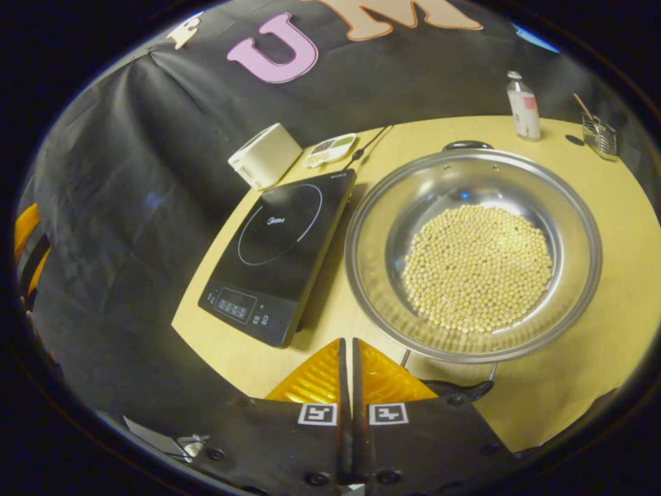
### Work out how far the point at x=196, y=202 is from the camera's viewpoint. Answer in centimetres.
82.0 centimetres.

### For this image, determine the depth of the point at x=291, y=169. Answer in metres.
0.652 metres.

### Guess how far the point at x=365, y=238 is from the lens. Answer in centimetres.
26.2 centimetres.

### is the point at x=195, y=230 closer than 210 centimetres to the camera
Yes.

